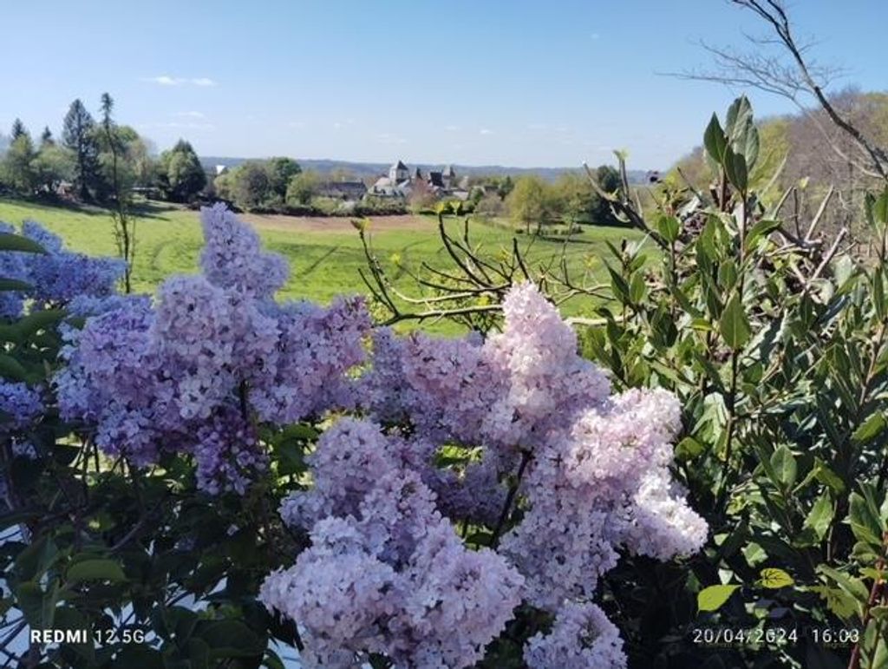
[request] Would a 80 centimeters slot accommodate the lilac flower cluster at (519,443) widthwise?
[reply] Yes.
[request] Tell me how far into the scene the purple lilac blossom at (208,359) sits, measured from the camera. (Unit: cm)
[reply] 106.6 centimeters.
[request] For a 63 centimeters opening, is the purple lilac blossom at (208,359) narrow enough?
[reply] Yes.
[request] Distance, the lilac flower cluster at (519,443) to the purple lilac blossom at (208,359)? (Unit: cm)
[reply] 28.1 centimeters.
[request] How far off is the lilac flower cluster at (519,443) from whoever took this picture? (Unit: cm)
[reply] 110.2 centimeters.
